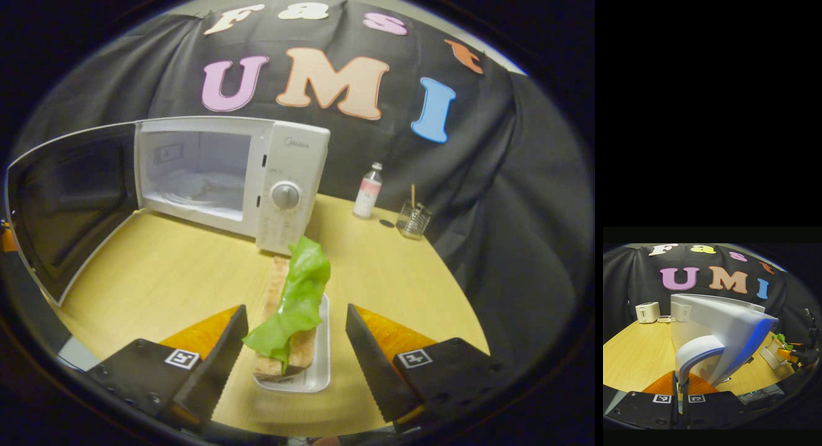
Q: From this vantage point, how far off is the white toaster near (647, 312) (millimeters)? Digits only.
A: 513
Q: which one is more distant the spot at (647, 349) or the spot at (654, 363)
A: spot at (647, 349)
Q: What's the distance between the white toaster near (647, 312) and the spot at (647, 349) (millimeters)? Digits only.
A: 348
